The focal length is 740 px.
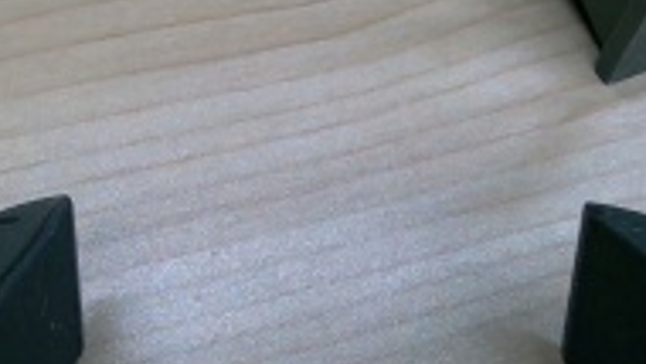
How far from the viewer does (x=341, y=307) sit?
0.112 metres

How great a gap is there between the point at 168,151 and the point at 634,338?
7.4cm

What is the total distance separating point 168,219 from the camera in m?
0.116

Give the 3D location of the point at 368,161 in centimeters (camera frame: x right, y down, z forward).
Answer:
(0.7, -0.3, 12.4)

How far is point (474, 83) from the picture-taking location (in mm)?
135

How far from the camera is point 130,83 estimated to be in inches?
5.02

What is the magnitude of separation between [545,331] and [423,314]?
0.018 meters

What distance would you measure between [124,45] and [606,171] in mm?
86

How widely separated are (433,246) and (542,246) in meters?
0.017

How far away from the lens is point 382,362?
0.108m

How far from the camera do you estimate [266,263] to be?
0.114 meters

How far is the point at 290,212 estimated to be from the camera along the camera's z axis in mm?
119

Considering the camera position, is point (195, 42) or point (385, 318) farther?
point (195, 42)

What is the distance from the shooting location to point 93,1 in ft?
0.445

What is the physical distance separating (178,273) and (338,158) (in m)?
0.033

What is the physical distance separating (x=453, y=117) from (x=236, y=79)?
38 millimetres

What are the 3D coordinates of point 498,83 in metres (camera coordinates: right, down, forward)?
(0.031, -0.017, 0.135)

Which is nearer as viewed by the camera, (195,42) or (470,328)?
(470,328)

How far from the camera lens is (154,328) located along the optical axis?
10.7 cm

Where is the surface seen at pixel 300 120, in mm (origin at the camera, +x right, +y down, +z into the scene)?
(-4, -10, 127)

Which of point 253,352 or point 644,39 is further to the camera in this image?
point 644,39
